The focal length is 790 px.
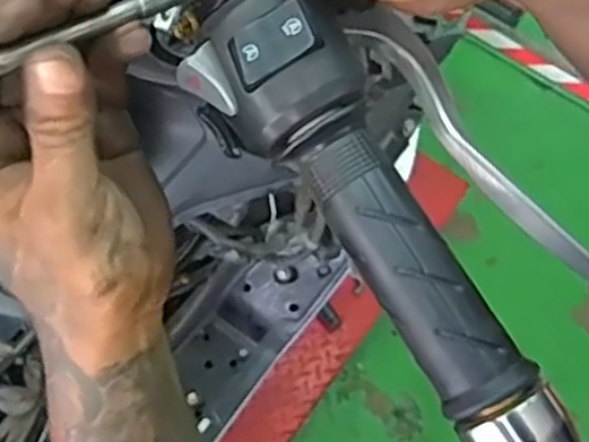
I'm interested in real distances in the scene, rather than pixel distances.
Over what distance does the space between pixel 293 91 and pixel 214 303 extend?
0.727 m

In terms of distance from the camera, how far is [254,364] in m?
1.052

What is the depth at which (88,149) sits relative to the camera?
26.7 cm

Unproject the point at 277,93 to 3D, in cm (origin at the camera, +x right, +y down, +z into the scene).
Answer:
(-0.7, -4.8, 29.8)

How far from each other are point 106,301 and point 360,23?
0.162 metres

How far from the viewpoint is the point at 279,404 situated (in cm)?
141.0

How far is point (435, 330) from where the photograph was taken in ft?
0.948

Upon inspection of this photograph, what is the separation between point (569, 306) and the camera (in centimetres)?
173.5

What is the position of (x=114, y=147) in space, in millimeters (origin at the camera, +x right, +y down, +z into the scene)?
(-71, -29, 305)

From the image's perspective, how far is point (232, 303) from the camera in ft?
3.432

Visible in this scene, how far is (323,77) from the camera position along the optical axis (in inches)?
11.72

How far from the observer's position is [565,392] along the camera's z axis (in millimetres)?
1771

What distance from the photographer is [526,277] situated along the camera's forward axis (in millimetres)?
1761

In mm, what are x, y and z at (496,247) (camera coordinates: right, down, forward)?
(414, 55, 1768)
